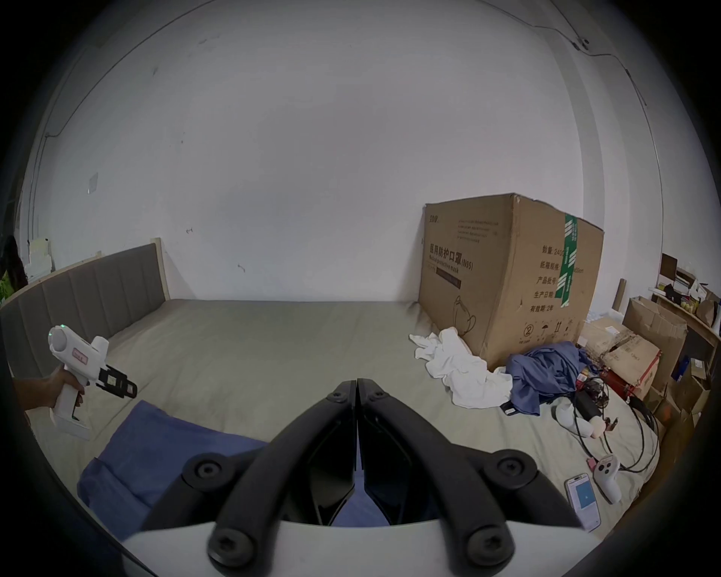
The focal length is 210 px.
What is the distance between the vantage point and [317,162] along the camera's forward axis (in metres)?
0.864

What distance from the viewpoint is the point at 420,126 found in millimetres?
823

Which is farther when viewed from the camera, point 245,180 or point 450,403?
point 245,180

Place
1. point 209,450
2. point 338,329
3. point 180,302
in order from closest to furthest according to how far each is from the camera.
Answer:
1. point 209,450
2. point 338,329
3. point 180,302

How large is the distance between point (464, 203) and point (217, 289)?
4.039ft

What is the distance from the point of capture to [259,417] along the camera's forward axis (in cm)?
37.0

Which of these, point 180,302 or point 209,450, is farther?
point 180,302

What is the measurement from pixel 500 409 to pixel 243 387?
0.630 meters

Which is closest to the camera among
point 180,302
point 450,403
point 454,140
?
point 450,403

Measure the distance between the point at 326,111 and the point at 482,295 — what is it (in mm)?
1031

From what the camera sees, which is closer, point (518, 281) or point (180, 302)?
point (518, 281)

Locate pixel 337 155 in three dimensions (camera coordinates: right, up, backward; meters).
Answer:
(-0.109, 0.617, -0.859)

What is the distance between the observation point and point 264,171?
33.66 inches

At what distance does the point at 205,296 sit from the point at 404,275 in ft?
3.672

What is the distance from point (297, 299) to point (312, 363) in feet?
1.780

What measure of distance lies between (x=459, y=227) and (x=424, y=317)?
414mm

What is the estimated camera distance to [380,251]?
39.81 inches

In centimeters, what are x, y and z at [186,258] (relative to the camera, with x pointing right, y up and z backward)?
(-98.7, 17.3, -94.3)

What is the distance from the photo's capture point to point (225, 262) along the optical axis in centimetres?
97.1

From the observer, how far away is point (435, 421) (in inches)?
15.00

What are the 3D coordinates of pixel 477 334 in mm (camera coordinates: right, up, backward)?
(333, -129, -545)

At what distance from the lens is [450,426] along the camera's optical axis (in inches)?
14.36

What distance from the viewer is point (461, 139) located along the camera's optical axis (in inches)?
33.28
